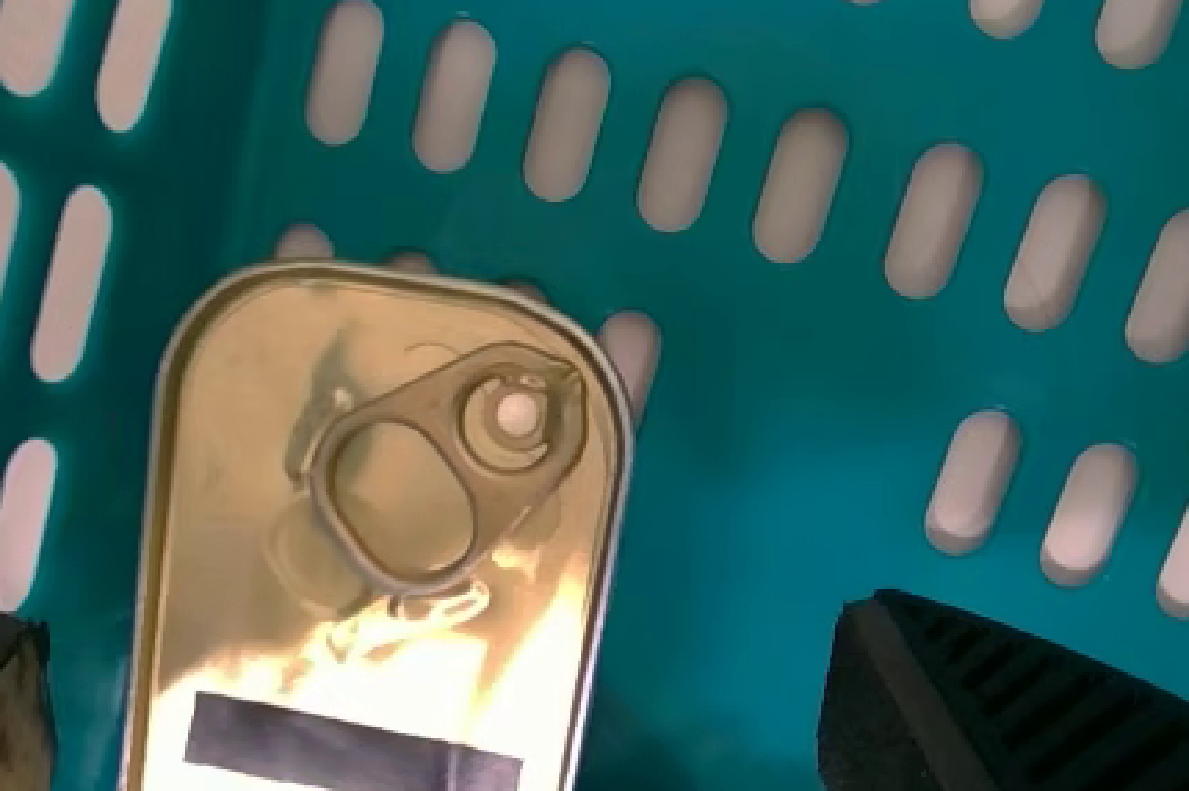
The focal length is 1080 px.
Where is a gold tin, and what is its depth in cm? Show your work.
Position in the image: (371, 717)
Edge pixels: (138, 646), (584, 709)
Size in the image = sqrt((584 - 138)^2 + (709 - 646)^2) = 450 px
Real size: about 5.7 cm
Depth = focal length * real size / size in the image = 1080 * 5.7 / 450 = 13.7 cm
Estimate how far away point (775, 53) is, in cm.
15.9
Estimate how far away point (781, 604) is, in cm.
17.2
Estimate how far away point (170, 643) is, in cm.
13.6
